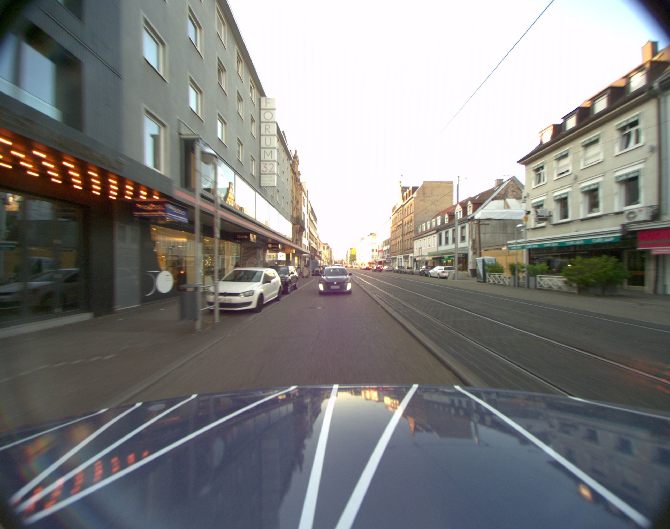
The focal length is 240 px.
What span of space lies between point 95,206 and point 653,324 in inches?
625

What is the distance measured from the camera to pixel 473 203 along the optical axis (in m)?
30.0

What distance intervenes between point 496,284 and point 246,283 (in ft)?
63.9

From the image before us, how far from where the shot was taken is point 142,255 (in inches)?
312

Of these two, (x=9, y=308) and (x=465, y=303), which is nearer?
(x=9, y=308)

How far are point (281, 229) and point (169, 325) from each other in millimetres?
19278

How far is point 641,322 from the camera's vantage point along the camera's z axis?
683 centimetres

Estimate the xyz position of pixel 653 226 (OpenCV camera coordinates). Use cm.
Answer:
(1471, -189, 1090)

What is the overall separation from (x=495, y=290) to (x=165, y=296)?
18.3 meters

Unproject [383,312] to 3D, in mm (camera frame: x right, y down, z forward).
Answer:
(1572, 1508, 7847)

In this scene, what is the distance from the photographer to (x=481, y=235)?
2853 centimetres

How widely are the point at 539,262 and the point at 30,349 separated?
27212mm

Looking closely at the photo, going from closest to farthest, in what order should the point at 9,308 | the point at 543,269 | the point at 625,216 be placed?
the point at 9,308
the point at 625,216
the point at 543,269

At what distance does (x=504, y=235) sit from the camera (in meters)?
28.5

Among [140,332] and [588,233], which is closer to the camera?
[140,332]

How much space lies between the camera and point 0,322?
6.88 m

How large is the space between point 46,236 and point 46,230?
0.53ft

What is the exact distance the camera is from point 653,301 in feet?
34.9

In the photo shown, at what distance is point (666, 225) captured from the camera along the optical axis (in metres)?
10.5

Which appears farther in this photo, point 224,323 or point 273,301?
point 273,301

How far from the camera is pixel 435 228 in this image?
38.7 m

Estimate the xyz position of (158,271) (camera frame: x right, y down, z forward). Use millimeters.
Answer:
(-6472, 173, 8569)

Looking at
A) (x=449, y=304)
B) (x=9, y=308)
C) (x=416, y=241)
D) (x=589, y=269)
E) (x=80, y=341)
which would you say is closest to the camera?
(x=80, y=341)
